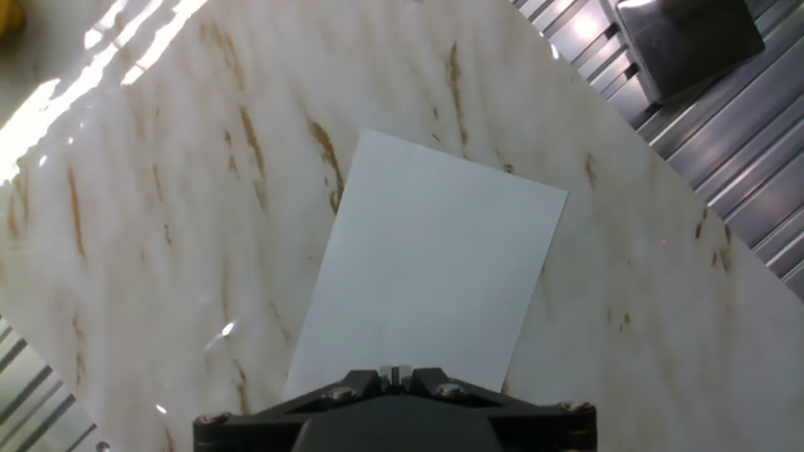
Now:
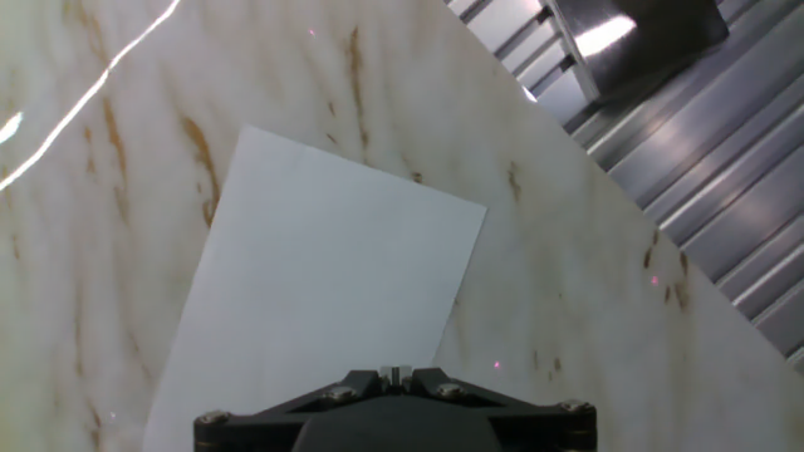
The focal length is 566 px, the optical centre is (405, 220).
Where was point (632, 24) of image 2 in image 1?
[684, 37]
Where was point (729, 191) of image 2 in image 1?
[763, 173]
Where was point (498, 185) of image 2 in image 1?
[576, 172]
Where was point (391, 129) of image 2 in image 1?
[486, 129]
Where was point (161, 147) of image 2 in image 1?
[292, 147]
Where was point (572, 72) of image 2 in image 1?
[636, 78]
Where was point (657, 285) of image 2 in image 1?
[706, 252]
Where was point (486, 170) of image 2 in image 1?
[566, 160]
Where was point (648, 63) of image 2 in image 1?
[701, 72]
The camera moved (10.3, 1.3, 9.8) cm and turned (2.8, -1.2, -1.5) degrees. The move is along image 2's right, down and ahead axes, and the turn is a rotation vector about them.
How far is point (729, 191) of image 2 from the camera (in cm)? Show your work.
Match in image 1: (763, 173)
Lens distortion: small
Without the rotation = (763, 173) rotated by (-2.8, 1.2, 1.5) degrees = (780, 210)
Disparity in x = 780 - 729 = 51 px
Pixels from centre = 780 - 405 = 375 px
Depth = (focal length * move right - pixels from centre * move ahead) / disparity = (566 * 10.3 - 375 * 9.8) / 51 = (5829.8 - 3675) / 51 = 2154.8 / 51 = 42.3 cm
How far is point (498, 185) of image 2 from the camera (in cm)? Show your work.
Match in image 1: (576, 172)
Lens distortion: small
Without the rotation = (576, 172) rotated by (-2.8, 1.2, 1.5) degrees = (589, 204)
Disparity in x = 589 - 498 = 91 px
Pixels from centre = 589 - 405 = 184 px
Depth = (focal length * move right - pixels from centre * move ahead) / disparity = (566 * 10.3 - 184 * 9.8) / 91 = (5829.8 - 1803.2) / 91 = 4026.6 / 91 = 44.2 cm
